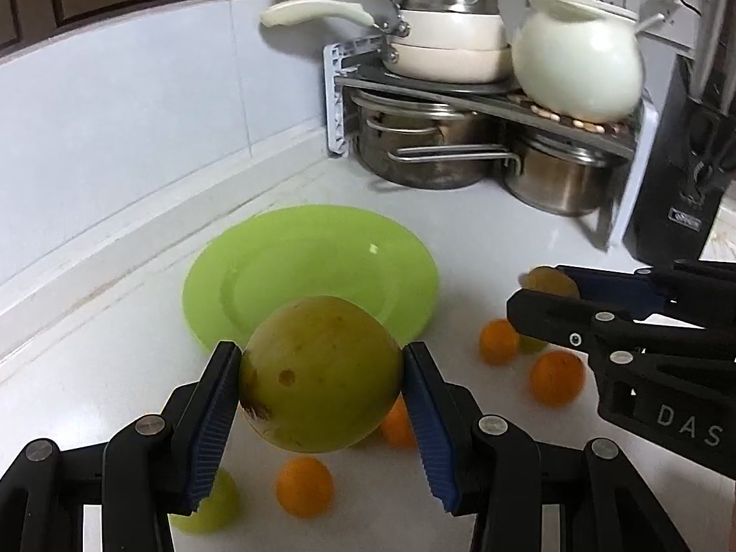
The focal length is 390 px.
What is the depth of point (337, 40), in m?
0.517
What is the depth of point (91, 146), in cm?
32.4
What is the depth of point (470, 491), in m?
0.065
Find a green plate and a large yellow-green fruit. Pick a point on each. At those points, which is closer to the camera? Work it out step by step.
Green plate: at (277, 258), depth ≈ 39.0 cm
Large yellow-green fruit: at (323, 371), depth ≈ 9.9 cm
Compare the depths: 9.9 < 39.0
Closer to the camera: large yellow-green fruit
